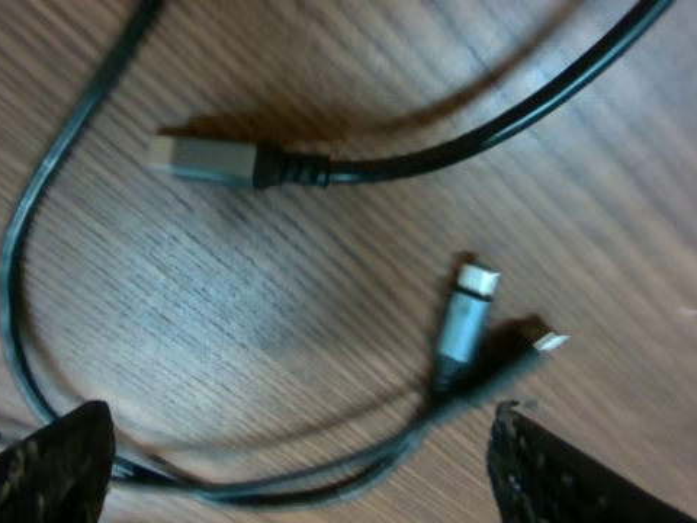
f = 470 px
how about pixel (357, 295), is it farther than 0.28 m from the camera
No.
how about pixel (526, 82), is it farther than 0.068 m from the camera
Yes.
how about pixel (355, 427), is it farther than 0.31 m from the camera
No.
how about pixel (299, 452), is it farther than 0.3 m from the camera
No.
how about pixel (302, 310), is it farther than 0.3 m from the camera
No.
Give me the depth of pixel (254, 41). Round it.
Pixel (254, 41) has a depth from the camera of 10 cm.
